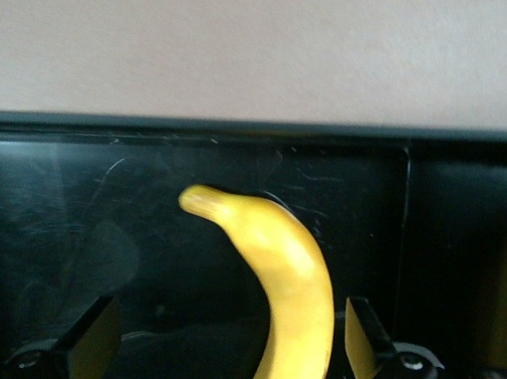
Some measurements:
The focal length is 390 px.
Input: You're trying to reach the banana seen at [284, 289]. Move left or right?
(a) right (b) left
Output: (a) right
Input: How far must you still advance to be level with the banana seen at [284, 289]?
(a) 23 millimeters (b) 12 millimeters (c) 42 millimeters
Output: (c) 42 millimeters
